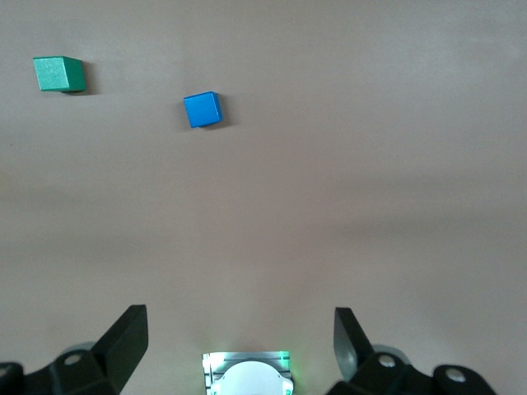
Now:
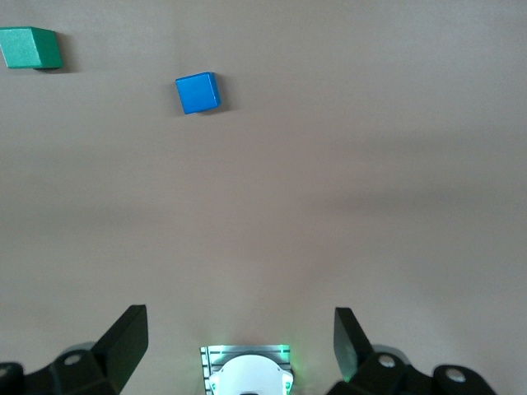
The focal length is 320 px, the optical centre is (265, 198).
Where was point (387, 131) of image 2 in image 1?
[372, 142]
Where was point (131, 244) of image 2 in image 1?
[139, 250]
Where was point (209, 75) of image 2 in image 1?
[213, 94]
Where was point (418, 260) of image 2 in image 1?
[408, 264]
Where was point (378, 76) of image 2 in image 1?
[361, 94]
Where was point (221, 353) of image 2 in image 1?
[223, 361]
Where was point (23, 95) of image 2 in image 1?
[50, 115]
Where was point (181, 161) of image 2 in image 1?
[187, 172]
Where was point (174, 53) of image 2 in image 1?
[183, 77]
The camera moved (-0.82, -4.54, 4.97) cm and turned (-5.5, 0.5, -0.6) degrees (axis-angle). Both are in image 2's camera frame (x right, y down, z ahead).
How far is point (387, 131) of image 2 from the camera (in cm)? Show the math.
Same point in image 1: (372, 142)
Lens distortion: small
With the camera's turn undone = (372, 142) rotated by (5.5, -0.5, 0.6) degrees = (372, 111)
Shift in y = 111 − 131 = -20 px
Pixels from centre = 111 − 198 = -87 px
Depth = (focal length × move down − pixels from centre × move ahead) / shift = (320 × (-4.54) − (-87) × 4.97) / (-20) = (-1452.8 − (-432.39)) / (-20) = -1020.41 / (-20) = 51.0 cm
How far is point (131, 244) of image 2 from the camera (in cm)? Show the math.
Same point in image 1: (139, 250)
Lens distortion: small
With the camera's turn undone = (139, 250) rotated by (5.5, -0.5, 0.6) degrees = (137, 218)
Shift in y = 218 − 244 = -26 px
Pixels from centre = 218 − 198 = 20 px
Depth = (focal length × move down − pixels from centre × move ahead) / shift = (320 × (-4.54) − 20 × 4.97) / (-26) = (-1452.8 − 99.4) / (-26) = -1552.2 / (-26) = 59.7 cm
